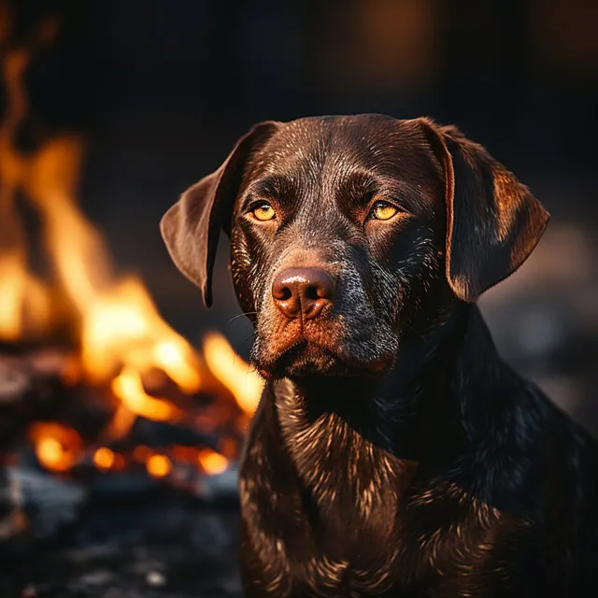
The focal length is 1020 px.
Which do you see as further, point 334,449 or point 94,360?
point 94,360

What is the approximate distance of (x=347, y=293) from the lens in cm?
268

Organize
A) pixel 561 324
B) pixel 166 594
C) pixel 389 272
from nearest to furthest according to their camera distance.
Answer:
pixel 389 272 < pixel 166 594 < pixel 561 324

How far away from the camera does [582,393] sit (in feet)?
21.0

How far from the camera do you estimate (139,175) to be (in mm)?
7930

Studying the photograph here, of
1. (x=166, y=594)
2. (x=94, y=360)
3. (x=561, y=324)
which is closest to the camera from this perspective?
(x=166, y=594)

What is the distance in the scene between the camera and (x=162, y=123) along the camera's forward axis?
26.1 ft

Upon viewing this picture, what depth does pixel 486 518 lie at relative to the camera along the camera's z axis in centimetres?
283

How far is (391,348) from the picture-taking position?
2.83m

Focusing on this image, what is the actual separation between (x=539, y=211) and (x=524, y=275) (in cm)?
520

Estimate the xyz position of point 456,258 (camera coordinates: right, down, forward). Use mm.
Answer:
(438, -113, 2846)

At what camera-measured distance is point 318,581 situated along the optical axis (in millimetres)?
2896

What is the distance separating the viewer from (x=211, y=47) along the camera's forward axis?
7941 mm

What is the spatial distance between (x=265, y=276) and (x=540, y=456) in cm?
96

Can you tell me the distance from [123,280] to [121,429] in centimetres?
162

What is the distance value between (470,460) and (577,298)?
510 cm

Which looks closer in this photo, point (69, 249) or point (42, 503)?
point (42, 503)

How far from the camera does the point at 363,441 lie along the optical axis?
302 centimetres

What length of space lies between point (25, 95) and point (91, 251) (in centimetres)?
109

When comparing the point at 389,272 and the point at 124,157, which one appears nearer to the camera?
the point at 389,272

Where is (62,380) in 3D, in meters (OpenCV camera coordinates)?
(-1.21, 0.42, 5.23)

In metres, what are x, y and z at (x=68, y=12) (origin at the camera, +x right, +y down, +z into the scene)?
(-1.58, -1.96, 7.00)

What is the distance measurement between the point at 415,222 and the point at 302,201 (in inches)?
13.1
